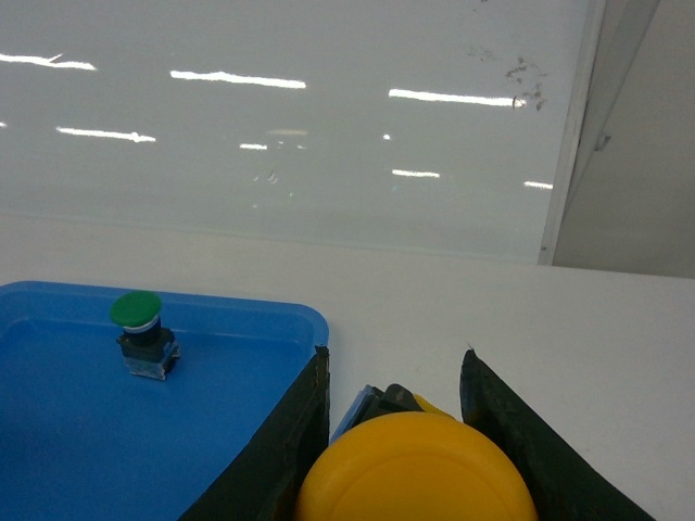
[request] I need the actual distance from the point at <340, 151> to the point at <113, 316>, not the on-screen one. Report lengths in inches.
[reply] 12.5 inches
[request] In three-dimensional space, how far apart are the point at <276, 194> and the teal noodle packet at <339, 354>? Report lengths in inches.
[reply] The camera can't see the teal noodle packet from here.
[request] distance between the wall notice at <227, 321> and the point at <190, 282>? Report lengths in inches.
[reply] I can't tell, because I don't see any wall notice.
